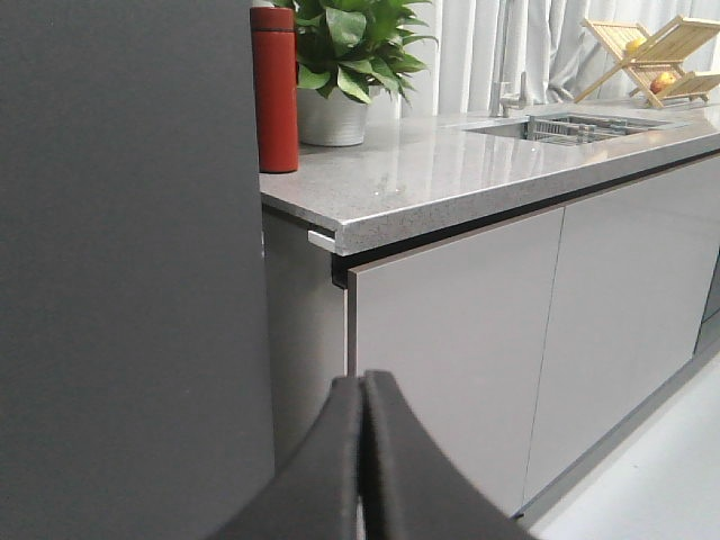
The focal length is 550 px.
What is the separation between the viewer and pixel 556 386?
1225 millimetres

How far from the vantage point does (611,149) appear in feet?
3.984

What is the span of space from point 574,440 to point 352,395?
147.2 centimetres

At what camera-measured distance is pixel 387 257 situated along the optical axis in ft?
2.437

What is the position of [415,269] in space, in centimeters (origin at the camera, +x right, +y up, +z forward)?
(8.3, -1.7, 77.4)

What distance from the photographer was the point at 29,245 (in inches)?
16.32

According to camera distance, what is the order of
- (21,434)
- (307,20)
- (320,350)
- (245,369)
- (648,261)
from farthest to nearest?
1. (648,261)
2. (307,20)
3. (320,350)
4. (245,369)
5. (21,434)

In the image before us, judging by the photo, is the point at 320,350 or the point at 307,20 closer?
the point at 320,350

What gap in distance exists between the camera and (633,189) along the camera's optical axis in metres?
1.211

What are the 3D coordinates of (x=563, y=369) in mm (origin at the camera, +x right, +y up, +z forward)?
(454, -247, 1223)

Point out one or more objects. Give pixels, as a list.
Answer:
- counter [450, 169]

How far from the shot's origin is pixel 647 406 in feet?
5.788

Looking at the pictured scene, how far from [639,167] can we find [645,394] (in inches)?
32.70

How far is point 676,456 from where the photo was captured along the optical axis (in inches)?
64.08

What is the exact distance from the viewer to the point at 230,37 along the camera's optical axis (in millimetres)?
471

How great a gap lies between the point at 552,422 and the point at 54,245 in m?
1.144

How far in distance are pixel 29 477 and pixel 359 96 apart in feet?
2.611

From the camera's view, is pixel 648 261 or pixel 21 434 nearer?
pixel 21 434
